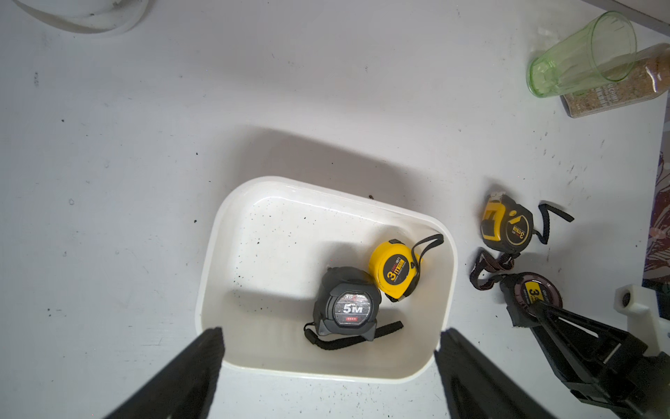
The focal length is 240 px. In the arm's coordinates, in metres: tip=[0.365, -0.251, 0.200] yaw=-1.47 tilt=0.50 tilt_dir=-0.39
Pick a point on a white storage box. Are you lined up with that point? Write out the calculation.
White storage box: pixel (289, 229)
Spot straight below the gripper: (292, 245)
Error right in the image ≈ -0.003 m
Error up in the image ≈ 0.018 m
Image right, in the arm's axes = (cos(yaw), sin(yaw)) = (cos(-1.47), sin(-1.47)) = (0.101, -0.995)
Image up, in the arm's axes = (-sin(yaw), cos(yaw)) = (0.995, 0.101)
Move = error right * image right + error up * image up = -0.003 * (0.101, -0.995) + 0.018 * (0.995, 0.101) = (0.018, 0.005) m
Goal = tip + move = (0.365, -0.251) + (0.018, 0.005) = (0.383, -0.246) m
Length of the move = sqrt(0.018^2 + 0.005^2) = 0.019 m
Lined up (within 0.02 m)? 0.019 < 0.02, so yes
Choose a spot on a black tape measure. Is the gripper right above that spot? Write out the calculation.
Black tape measure: pixel (350, 295)
Spot straight below the gripper: (292, 245)
Error right in the image ≈ 0.056 m
Error up in the image ≈ -0.044 m
Image right, in the arm's axes = (cos(yaw), sin(yaw)) = (cos(-1.47), sin(-1.47)) = (0.101, -0.995)
Image up, in the arm's axes = (-sin(yaw), cos(yaw)) = (0.995, 0.101)
Move = error right * image right + error up * image up = 0.056 * (0.101, -0.995) + (-0.044) * (0.995, 0.101) = (-0.038, -0.060) m
Goal = tip + move = (0.365, -0.251) + (-0.038, -0.060) = (0.327, -0.311) m
Length of the move = sqrt((-0.038)^2 + (-0.060)^2) = 0.071 m
Lined up (within 0.02 m)? 0.071 >= 0.02, so no
